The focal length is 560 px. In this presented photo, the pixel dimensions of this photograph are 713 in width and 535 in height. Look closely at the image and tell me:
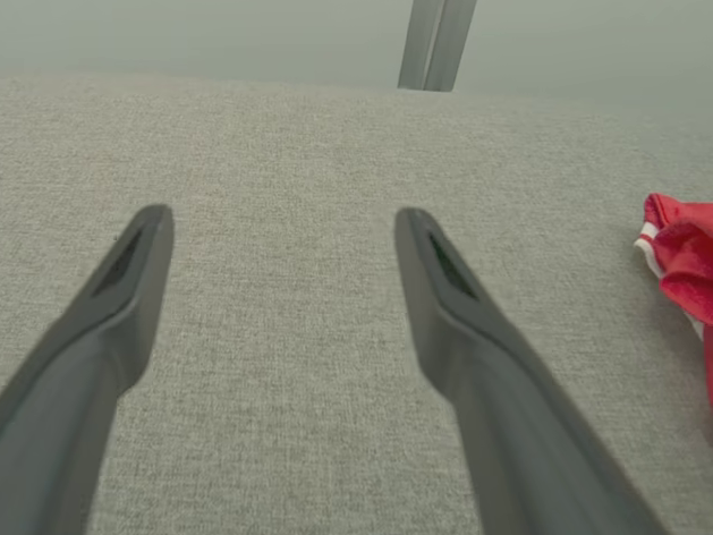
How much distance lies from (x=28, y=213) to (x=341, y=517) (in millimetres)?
203

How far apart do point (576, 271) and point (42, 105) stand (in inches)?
13.53

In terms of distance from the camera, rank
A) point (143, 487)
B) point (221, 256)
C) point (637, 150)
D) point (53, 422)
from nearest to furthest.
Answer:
point (53, 422)
point (143, 487)
point (221, 256)
point (637, 150)

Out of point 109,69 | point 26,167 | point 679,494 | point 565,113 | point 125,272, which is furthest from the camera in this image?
point 109,69

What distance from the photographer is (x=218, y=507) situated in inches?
6.95

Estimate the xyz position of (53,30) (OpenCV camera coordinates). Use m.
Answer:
(-0.390, -0.309, 0.631)

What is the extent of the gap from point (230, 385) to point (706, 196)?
0.30m

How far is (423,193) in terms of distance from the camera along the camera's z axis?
310 millimetres

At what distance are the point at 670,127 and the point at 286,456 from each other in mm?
390

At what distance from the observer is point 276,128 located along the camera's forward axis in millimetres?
347

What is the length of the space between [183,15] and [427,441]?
24.65 inches

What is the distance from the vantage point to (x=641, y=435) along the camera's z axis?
0.22 meters

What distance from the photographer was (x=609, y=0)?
0.69 metres

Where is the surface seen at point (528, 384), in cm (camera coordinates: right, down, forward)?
(2.2, 1.4, 7.6)

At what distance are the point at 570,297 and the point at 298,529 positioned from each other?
15.7 cm

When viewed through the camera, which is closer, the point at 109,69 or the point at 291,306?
the point at 291,306

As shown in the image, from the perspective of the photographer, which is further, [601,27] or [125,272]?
[601,27]

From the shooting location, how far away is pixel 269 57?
69.2 cm

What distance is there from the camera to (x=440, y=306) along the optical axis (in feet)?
0.29

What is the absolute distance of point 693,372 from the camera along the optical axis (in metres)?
0.24

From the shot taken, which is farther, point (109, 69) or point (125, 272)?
point (109, 69)

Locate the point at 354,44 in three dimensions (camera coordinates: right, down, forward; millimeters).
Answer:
(1, -291, 695)

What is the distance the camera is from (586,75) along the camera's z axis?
2.493ft
